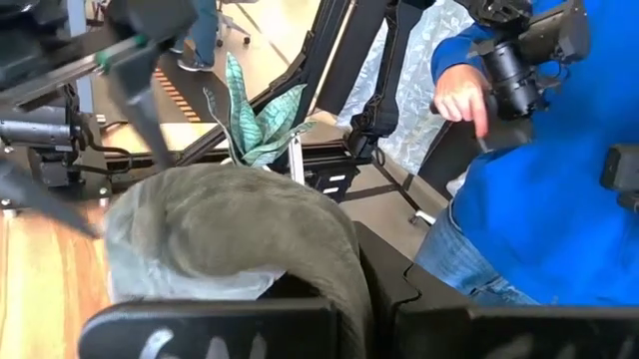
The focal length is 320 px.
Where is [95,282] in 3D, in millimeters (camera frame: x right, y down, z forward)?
(-288, 128, 406)

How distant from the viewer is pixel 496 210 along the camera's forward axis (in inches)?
27.22

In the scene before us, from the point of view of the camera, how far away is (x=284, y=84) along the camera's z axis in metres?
0.521

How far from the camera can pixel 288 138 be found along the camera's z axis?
483mm

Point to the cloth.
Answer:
(334, 284)

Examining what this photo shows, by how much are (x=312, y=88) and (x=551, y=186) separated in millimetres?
491

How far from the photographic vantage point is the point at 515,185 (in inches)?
26.08

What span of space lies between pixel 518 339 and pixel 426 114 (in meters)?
2.389

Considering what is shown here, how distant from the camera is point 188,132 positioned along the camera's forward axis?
680mm

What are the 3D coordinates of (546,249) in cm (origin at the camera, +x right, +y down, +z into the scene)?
(43.9, 13.3, 62.5)

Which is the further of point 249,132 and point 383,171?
point 383,171

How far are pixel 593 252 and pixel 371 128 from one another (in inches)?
19.31

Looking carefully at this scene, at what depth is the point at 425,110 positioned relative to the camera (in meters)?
2.262

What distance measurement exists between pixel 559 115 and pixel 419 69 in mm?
1795

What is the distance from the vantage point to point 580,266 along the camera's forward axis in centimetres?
59.0

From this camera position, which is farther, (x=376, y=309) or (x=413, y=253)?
(x=413, y=253)

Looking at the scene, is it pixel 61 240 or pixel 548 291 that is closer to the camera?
pixel 61 240

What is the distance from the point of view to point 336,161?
0.769m
